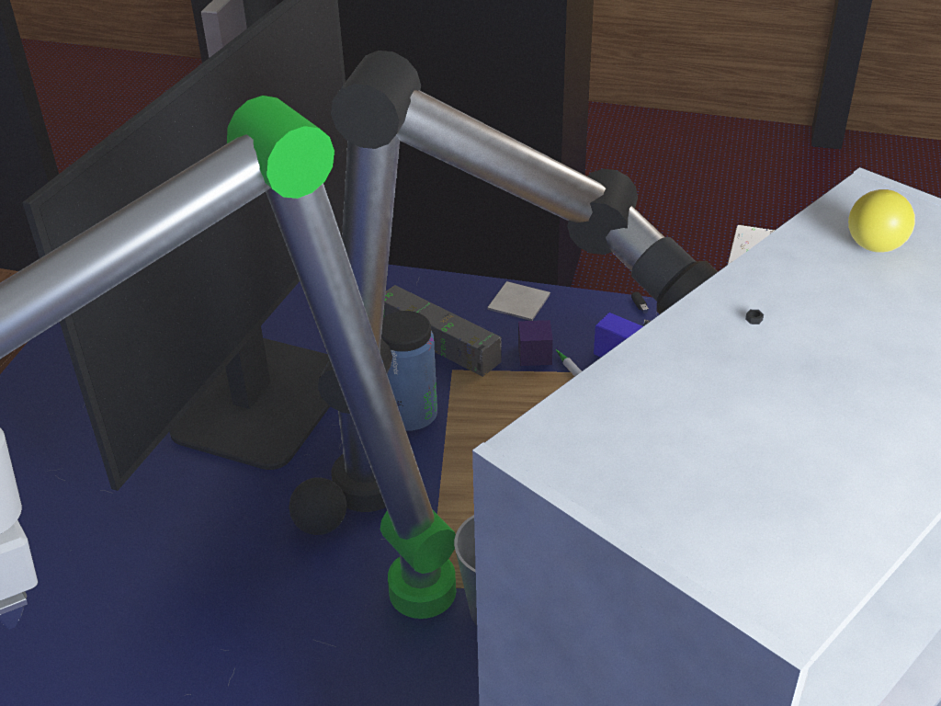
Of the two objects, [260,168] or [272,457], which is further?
[272,457]

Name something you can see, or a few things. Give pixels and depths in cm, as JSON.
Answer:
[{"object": "nut", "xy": [754, 316], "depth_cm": 74.4}, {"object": "monitor", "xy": [210, 276], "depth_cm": 131.1}]

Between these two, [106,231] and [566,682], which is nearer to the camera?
[566,682]

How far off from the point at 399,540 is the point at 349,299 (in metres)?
0.338

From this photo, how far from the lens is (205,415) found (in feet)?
4.870

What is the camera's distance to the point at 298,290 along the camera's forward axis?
170.6 cm

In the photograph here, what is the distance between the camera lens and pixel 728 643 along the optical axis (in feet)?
1.862

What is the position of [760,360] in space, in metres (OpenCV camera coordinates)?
(0.178, 0.005, 0.711)

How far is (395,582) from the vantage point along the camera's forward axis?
4.051 ft

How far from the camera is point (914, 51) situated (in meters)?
3.479

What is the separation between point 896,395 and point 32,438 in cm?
113.3

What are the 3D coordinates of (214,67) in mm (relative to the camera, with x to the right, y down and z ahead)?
(-271, -302, 1225)

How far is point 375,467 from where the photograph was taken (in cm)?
109.7

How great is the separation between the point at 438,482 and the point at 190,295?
1.208 feet

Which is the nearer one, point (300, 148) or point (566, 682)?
point (566, 682)

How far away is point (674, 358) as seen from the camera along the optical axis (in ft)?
2.342

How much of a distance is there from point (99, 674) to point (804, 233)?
2.741 ft

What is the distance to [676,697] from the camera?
0.624 meters
